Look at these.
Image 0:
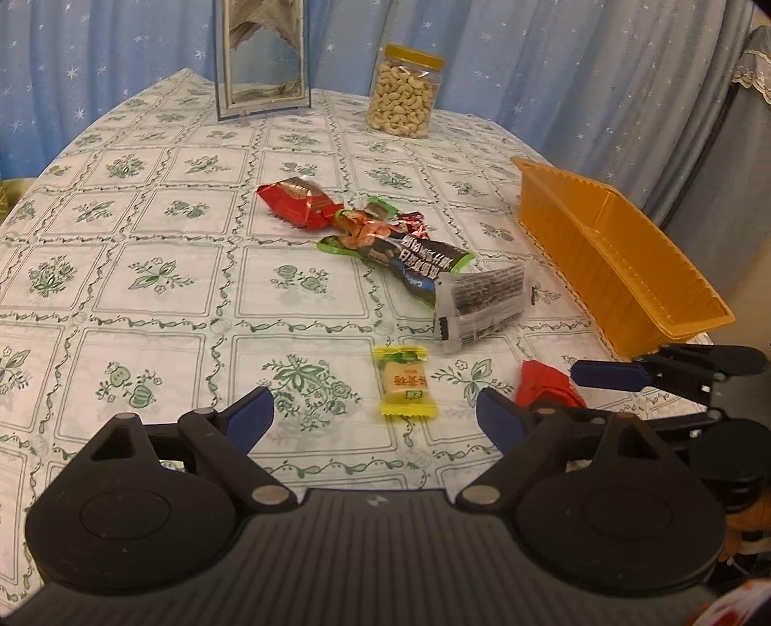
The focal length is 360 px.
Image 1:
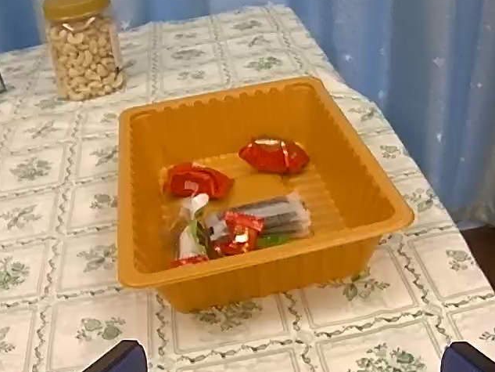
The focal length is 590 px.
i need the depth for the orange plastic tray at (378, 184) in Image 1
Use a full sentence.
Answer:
The distance between the lens and the orange plastic tray at (378, 184) in Image 1 is 45.5 cm.
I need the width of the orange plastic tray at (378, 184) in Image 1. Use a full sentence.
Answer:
In reality, the orange plastic tray at (378, 184) in Image 1 is 21.4 cm wide.
